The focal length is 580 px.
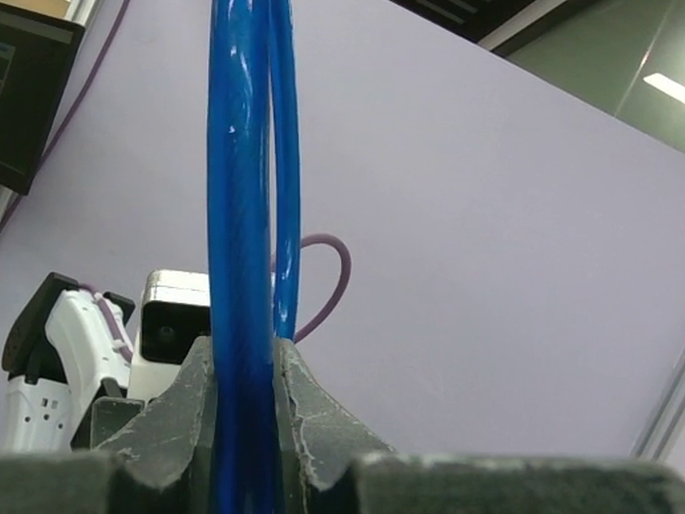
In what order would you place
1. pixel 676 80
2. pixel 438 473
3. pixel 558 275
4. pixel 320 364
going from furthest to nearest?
pixel 676 80 → pixel 558 275 → pixel 320 364 → pixel 438 473

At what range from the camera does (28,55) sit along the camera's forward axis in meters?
0.635

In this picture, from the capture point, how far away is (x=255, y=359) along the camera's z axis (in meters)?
0.109

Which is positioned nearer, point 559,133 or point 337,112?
point 337,112

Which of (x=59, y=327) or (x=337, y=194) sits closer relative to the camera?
(x=59, y=327)

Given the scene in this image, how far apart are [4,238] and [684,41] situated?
184.5cm

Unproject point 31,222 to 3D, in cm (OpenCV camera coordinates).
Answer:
(-43.6, -4.9, 75.1)

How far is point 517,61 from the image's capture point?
8.981ft

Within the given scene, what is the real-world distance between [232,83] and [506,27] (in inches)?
117.51

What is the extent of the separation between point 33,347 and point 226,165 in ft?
1.697

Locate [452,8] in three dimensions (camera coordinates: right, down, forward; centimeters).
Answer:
(52.9, -123.9, 303.7)

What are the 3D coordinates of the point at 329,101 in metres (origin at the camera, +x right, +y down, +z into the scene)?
(-0.021, -0.216, 0.819)

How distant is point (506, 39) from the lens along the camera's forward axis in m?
2.794

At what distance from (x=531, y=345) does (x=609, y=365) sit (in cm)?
12.6

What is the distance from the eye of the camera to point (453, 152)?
855 millimetres

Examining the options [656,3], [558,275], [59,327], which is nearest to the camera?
[59,327]

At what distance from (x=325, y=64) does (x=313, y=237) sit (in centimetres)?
24.0

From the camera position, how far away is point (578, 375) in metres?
0.910

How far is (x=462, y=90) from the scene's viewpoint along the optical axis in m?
0.852

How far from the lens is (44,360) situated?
1.736 ft

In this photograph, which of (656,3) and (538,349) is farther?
(656,3)

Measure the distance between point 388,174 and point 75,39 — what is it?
0.444 metres

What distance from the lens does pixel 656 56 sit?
1847 mm
